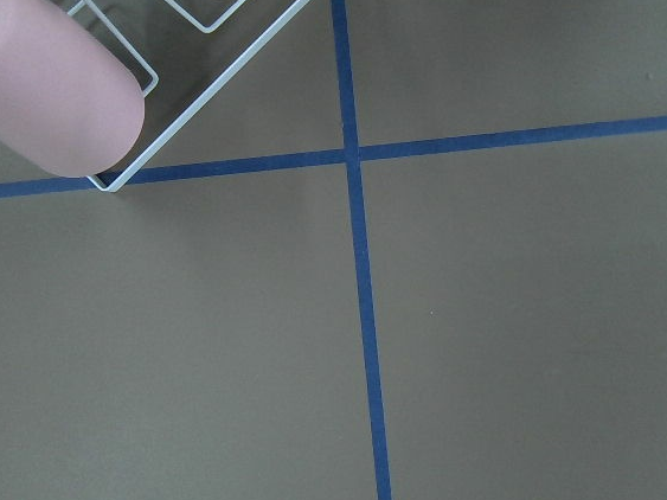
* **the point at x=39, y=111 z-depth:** 26.3 cm
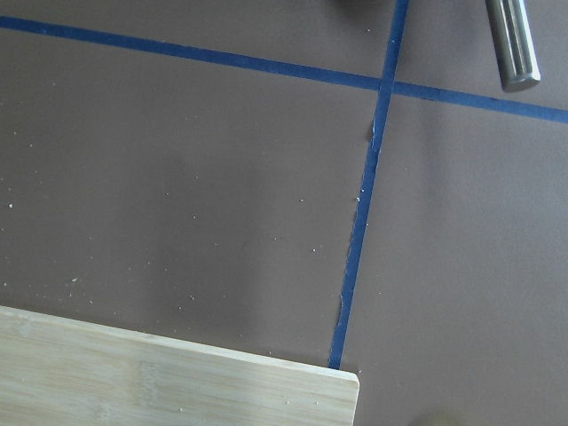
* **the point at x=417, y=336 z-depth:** 34.4 cm
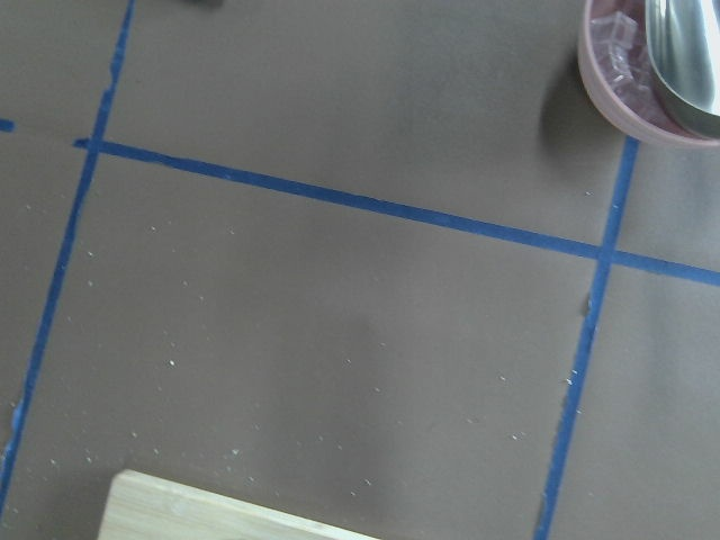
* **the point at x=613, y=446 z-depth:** 36.9 cm
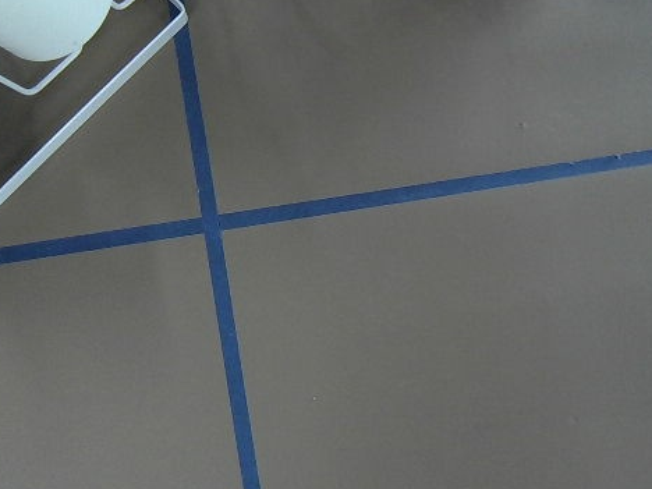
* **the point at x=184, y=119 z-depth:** 40.0 cm
